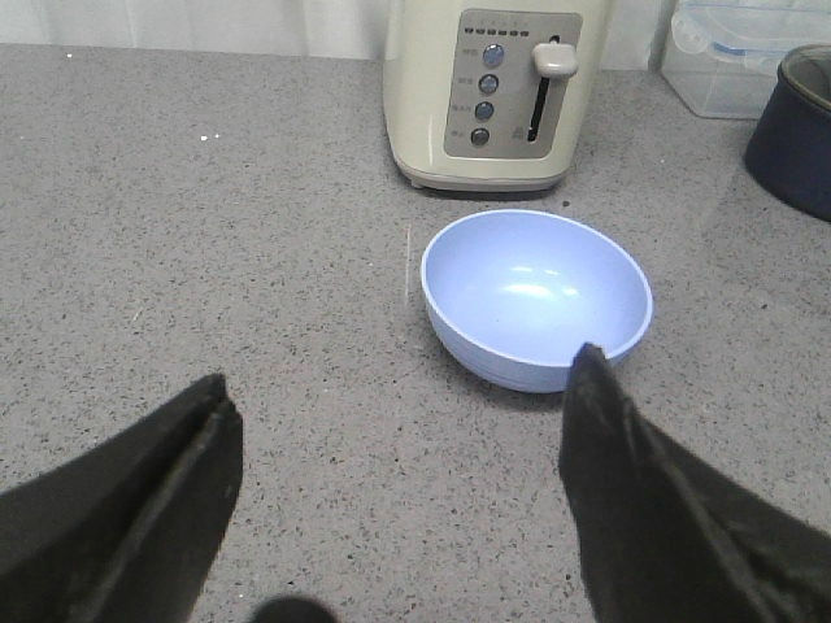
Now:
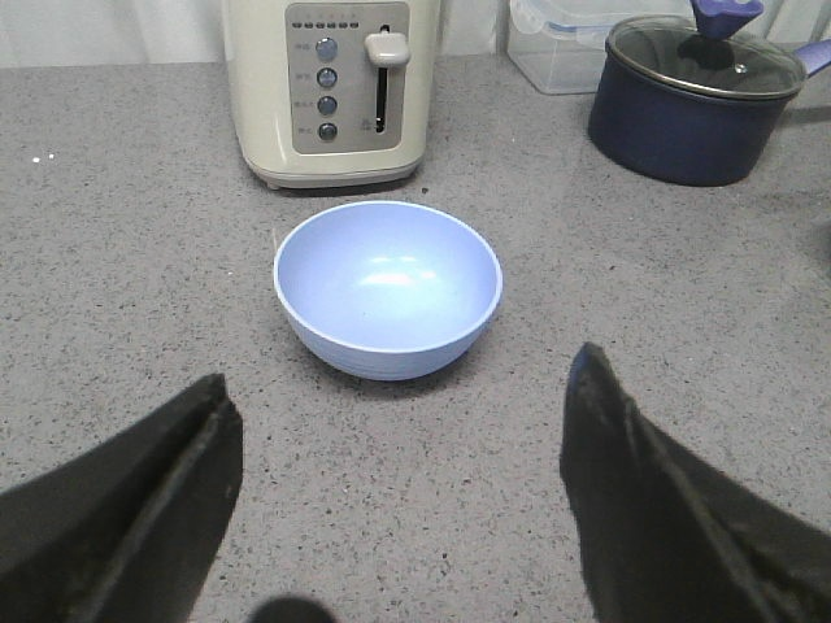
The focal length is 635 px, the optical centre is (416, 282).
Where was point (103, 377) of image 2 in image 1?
[252, 347]
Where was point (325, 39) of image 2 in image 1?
[493, 46]
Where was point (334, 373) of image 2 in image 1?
[466, 374]
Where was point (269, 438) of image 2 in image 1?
[400, 429]
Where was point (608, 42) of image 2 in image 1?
[781, 68]
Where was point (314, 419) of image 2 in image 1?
[444, 418]
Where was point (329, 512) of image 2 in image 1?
[454, 511]
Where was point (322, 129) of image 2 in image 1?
[475, 133]
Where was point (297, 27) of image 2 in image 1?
[469, 33]
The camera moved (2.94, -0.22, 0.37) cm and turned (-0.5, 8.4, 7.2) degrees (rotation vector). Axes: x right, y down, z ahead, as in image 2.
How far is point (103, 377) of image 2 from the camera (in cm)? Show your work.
Same point in image 1: (252, 347)
Lens distortion: small
Corrected for the turn = (252, 347) rotated by (0.5, -8.4, -7.2) degrees = (158, 372)
Disparity in x = 158 - 103 = 55 px
Pixels from centre = 158 - 416 = -258 px
Depth = (focal length · move right - pixels from centre · move ahead) / disparity = (635 · 2.94 - (-258) · 0.37) / 55 = (1866.9 - (-95.46)) / 55 = 1962.36 / 55 = 35.7 cm
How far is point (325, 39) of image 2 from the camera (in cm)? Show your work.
Same point in image 1: (493, 46)
Lens distortion: small
Corrected for the turn = (493, 46) rotated by (0.5, -8.4, -7.2) degrees = (369, 39)
Disparity in x = 369 - 325 = 44 px
Pixels from centre = 369 - 416 = -47 px
Depth = (focal length · move right - pixels from centre · move ahead) / disparity = (635 · 2.94 - (-47) · 0.37) / 44 = (1866.9 - (-17.39)) / 44 = 1884.29 / 44 = 42.8 cm
